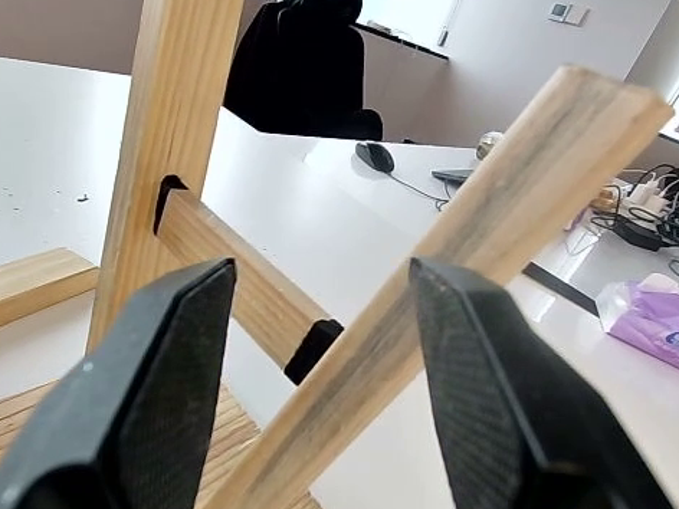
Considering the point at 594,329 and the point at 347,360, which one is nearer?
the point at 347,360

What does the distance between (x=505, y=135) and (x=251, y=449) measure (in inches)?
4.94

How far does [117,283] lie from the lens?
20.2 centimetres

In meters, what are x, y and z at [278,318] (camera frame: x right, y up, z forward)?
(-0.022, -0.023, 0.159)

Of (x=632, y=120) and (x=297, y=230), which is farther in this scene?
(x=297, y=230)

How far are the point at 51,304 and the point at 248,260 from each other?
0.212 meters

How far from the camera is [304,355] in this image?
0.152m

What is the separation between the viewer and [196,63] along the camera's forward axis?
18.6cm

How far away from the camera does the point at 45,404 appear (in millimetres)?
58

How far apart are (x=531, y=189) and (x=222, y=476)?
19.8 centimetres

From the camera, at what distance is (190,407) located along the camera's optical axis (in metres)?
0.078

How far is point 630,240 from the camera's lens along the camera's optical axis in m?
0.970

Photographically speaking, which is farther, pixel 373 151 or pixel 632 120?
pixel 373 151

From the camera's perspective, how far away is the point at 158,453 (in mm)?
66

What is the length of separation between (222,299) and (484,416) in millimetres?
58

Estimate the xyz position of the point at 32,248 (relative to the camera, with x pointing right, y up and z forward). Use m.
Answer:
(-0.242, 0.005, 0.344)

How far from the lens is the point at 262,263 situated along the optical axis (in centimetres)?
17.1

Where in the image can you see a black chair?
(305, 55)
